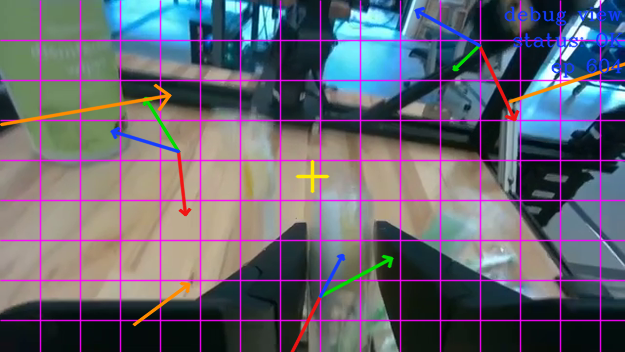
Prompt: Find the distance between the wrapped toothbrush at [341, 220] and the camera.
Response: 3.9 in

